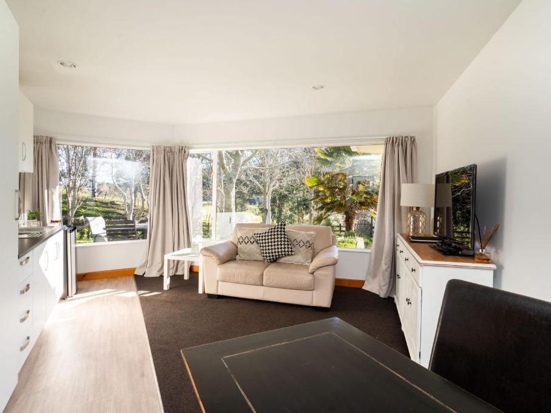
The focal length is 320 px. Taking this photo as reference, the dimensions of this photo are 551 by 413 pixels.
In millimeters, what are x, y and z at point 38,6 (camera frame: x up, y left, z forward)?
(1259, 1496, 2032)

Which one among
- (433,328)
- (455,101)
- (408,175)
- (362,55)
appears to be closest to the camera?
(433,328)

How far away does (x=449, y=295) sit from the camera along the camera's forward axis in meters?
1.14

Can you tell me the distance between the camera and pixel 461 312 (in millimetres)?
1091

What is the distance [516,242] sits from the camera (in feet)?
6.67

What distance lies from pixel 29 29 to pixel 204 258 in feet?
8.80

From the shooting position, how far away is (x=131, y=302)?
382cm

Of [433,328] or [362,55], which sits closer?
[433,328]

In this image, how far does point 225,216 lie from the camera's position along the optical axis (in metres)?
5.32

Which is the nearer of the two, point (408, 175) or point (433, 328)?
point (433, 328)

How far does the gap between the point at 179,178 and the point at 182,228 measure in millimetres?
782

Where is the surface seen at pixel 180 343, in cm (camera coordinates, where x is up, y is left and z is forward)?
(-118, 82, 278)

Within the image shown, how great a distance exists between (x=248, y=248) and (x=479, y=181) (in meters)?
2.57

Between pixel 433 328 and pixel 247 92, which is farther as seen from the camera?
pixel 247 92

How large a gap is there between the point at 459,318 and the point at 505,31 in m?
2.11

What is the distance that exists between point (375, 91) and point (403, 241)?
5.47 feet

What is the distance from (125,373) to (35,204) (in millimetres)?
3149

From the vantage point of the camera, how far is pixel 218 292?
3892mm

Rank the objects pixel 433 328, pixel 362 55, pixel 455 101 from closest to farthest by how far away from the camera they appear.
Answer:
pixel 433 328 < pixel 362 55 < pixel 455 101

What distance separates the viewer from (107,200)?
4926 millimetres

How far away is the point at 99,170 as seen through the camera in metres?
4.88

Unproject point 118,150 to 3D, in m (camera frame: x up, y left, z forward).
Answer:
(0.86, 2.43, 4.99)

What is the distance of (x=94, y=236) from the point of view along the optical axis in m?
4.87
